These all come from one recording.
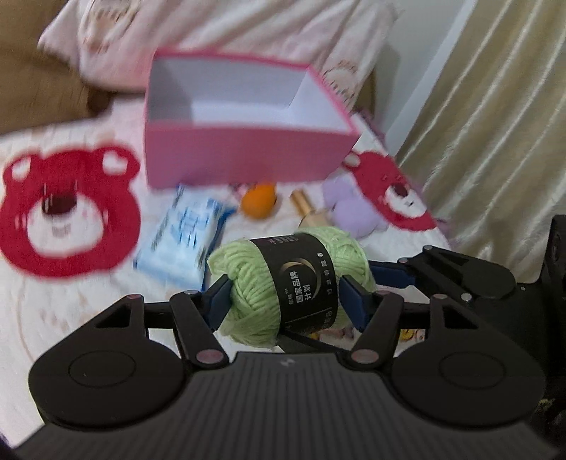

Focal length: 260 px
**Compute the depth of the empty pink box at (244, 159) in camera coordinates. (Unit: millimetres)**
approx. 338 millimetres

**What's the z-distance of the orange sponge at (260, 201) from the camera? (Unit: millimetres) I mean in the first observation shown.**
approx. 331 millimetres

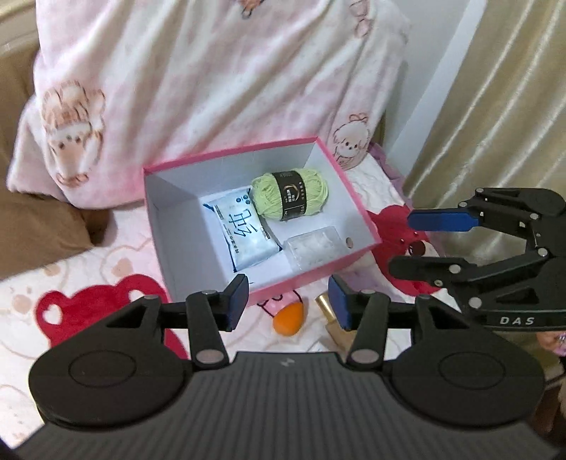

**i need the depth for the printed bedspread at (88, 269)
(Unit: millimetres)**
approx. 325 millimetres

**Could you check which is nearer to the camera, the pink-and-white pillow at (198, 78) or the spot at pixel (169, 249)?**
the pink-and-white pillow at (198, 78)

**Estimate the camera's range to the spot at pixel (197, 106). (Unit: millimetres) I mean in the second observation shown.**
approx. 342 millimetres

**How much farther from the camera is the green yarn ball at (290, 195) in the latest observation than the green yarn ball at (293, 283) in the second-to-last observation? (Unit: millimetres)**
268 millimetres

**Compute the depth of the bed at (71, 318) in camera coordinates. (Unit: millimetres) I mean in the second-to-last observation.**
approx. 203 millimetres

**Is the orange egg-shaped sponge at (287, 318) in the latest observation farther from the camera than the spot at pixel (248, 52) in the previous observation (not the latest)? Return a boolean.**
false

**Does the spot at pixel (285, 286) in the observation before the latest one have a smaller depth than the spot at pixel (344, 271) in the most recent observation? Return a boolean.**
true

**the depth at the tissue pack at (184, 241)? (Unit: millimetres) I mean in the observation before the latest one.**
approx. 278 millimetres

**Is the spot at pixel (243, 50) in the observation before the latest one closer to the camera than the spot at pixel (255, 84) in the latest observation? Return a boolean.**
false

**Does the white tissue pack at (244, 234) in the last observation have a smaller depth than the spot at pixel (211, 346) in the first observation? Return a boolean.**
false

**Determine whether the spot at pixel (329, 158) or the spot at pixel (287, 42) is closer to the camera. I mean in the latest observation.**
the spot at pixel (287, 42)

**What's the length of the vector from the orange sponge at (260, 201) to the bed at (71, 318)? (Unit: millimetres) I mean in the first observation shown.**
approx. 272 millimetres

